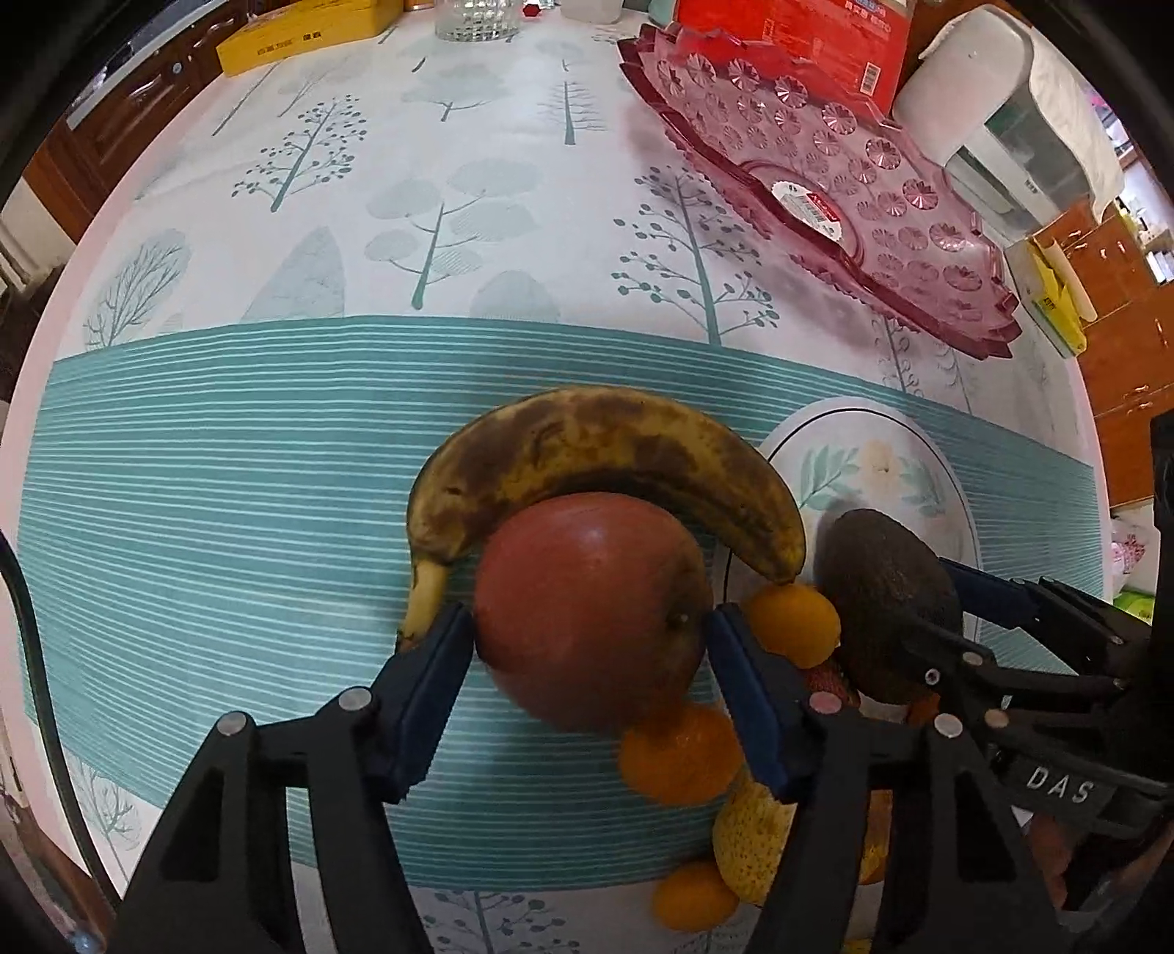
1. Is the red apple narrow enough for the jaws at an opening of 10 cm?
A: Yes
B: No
A
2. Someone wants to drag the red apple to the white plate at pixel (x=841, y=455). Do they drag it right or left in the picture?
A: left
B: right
B
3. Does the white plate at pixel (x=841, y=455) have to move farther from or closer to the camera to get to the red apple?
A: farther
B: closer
B
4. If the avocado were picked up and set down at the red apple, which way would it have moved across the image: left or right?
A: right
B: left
B
